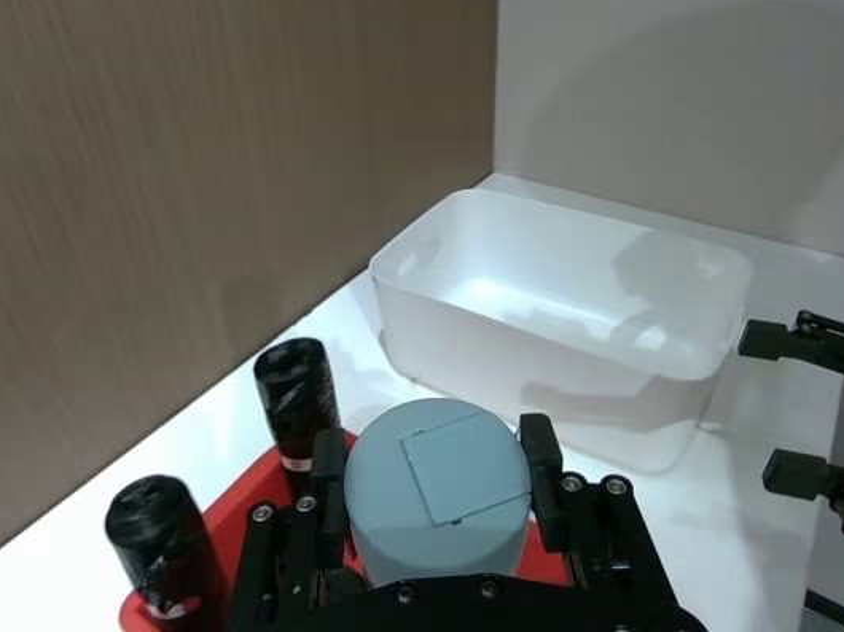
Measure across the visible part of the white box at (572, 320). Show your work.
Actual size ≈ 33.5 cm
Edges: (379, 252), (716, 371)
Apparent size = √((716 - 379)² + (371 - 252)²) = 357 px
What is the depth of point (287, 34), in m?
0.563
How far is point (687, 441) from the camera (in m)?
0.480
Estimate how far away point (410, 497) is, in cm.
16.4
